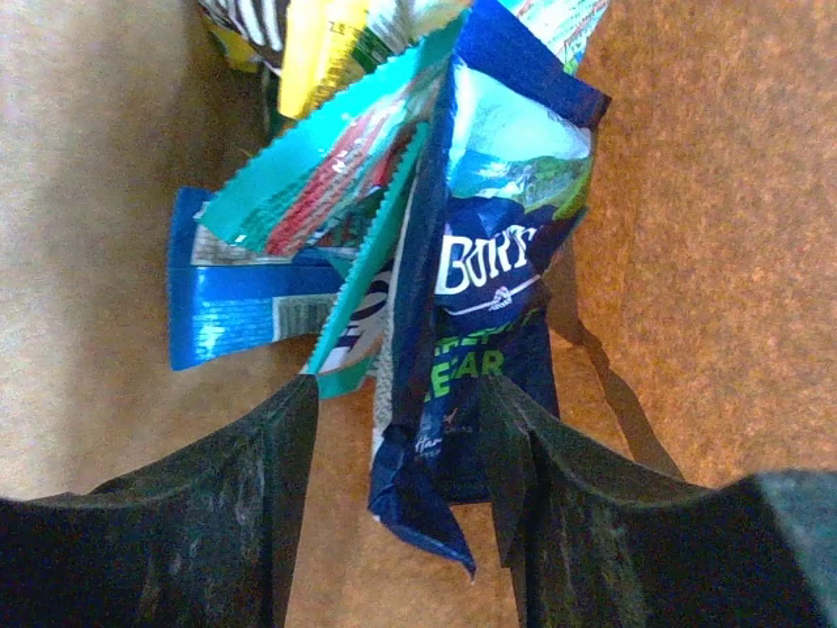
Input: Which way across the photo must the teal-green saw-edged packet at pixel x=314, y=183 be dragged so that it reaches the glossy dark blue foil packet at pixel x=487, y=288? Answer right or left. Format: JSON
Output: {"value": "right"}
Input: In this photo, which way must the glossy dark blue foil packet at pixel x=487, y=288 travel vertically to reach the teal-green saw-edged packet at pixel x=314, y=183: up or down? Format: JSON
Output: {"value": "up"}
